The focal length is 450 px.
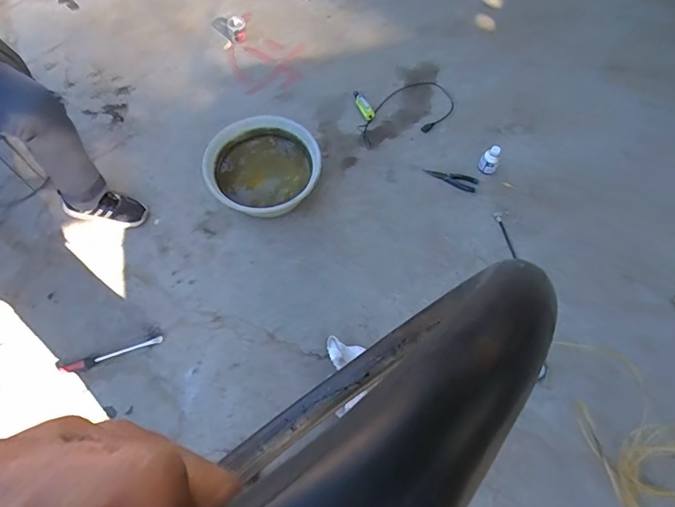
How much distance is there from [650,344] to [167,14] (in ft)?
6.942

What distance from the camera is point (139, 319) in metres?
1.394

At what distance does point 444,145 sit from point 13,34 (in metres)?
1.791

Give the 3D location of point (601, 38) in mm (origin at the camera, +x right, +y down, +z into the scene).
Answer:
(1032, -840, 1776)

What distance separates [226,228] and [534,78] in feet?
4.202

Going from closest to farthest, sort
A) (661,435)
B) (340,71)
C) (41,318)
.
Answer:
(661,435), (41,318), (340,71)

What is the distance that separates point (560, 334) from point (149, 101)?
1.703m

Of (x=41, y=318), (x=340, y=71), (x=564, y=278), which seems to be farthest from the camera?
(x=340, y=71)

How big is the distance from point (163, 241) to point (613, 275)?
1.429 meters

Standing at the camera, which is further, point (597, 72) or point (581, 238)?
point (597, 72)

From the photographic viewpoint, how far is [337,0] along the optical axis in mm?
1950

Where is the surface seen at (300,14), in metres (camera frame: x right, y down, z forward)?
(-0.155, -0.998, 1.898)

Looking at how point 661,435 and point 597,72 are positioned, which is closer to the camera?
point 661,435

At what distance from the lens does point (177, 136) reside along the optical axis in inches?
65.20

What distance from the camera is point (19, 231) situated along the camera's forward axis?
4.854 feet

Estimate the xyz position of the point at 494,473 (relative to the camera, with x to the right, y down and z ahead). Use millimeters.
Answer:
(419, 589, 1216)

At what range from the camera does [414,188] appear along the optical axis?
1565mm

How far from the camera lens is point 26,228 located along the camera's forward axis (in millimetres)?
1484

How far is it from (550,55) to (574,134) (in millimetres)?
379

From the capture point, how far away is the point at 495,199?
1559 mm

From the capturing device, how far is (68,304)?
138.4 centimetres

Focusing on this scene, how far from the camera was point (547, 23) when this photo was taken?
5.931ft
